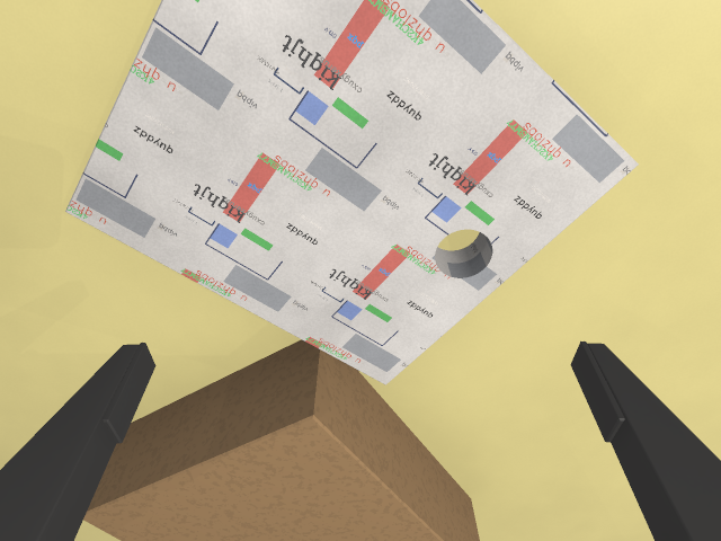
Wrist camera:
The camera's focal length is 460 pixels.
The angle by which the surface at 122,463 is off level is 90°.
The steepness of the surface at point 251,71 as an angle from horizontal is 0°.
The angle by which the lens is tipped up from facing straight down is 34°.
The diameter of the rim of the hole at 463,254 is 20 mm.
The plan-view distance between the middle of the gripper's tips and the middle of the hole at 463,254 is 42 mm.
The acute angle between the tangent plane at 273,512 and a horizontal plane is 0°.
